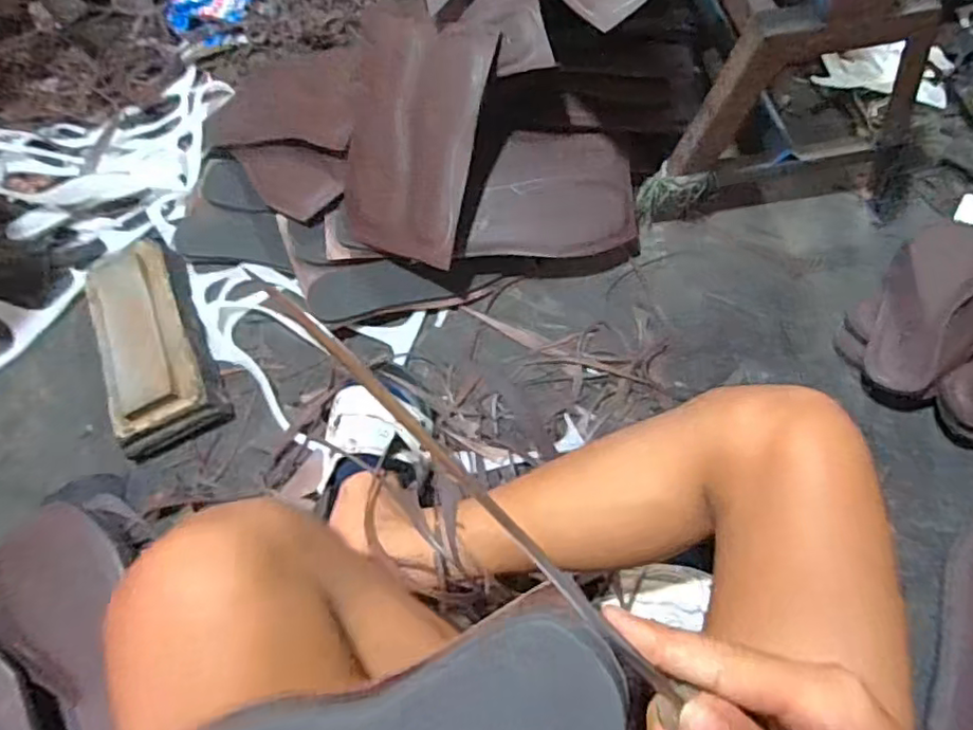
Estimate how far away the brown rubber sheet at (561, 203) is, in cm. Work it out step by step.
Endpoints: (468, 232), (637, 232)
True span: about 20.4 cm
Span in pixels = 637 - 468 = 169 px
Focal length: about 630 px
Depth = focal length * true span / span in pixels = 630 * 20.4 / 169 = 76.0 cm
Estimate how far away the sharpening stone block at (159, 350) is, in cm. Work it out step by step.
Endpoints: (115, 253), (182, 443)
True span: about 22.4 cm
Span in pixels = sqrt((182 - 115)^2 + (443 - 253)^2) = 201 px
Depth = focal length * true span / span in pixels = 630 * 22.4 / 201 = 70.2 cm
